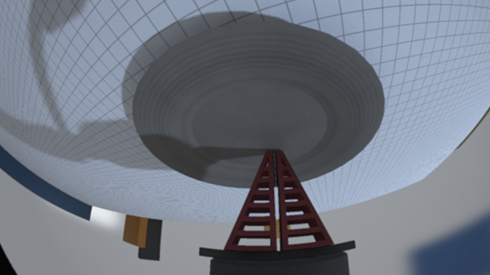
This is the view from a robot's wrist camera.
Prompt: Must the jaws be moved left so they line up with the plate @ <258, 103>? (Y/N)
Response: Y

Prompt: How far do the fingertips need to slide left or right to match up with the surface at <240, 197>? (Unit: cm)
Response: left: 4.4

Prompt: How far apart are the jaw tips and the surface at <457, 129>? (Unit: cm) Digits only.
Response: 28.4

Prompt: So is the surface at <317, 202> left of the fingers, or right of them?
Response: right

